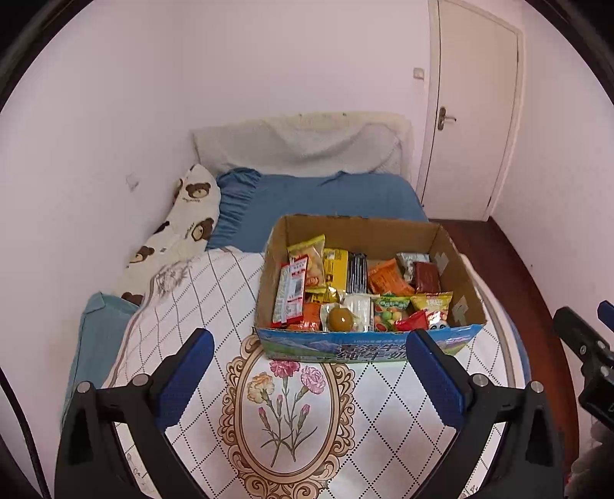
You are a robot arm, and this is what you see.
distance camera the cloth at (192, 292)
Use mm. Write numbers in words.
four hundred fifty-six millimetres
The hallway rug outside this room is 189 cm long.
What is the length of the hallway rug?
The hallway rug is 189 cm long.
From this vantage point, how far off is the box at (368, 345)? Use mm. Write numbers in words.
two hundred ninety-one millimetres
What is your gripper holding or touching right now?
Nothing
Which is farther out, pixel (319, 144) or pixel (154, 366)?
pixel (319, 144)
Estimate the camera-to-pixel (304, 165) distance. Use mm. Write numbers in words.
one thousand five hundred fifty-eight millimetres
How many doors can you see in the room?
I can see one door.
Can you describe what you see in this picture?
An open cardboard box full of packaged snacks sits on a bed with a patterned cover, in a white-walled room with a closed door, while dark gripper fingers reach in from the bottom.
